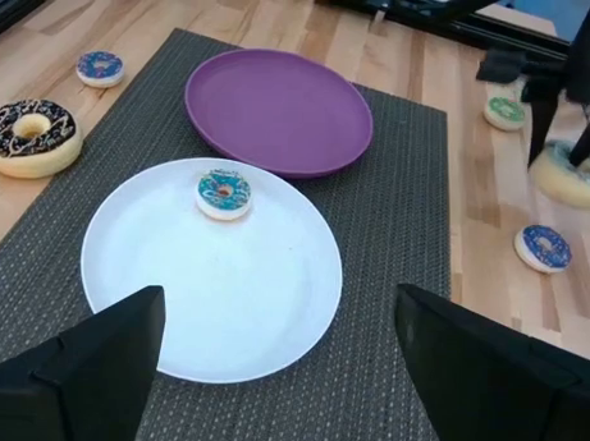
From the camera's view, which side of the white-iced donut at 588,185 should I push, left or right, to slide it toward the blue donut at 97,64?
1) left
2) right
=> 2) right
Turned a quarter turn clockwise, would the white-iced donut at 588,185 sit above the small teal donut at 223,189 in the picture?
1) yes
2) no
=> 2) no
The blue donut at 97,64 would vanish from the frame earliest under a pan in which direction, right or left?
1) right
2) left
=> 1) right
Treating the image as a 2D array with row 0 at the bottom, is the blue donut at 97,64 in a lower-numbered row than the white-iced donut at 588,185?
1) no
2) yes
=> 1) no
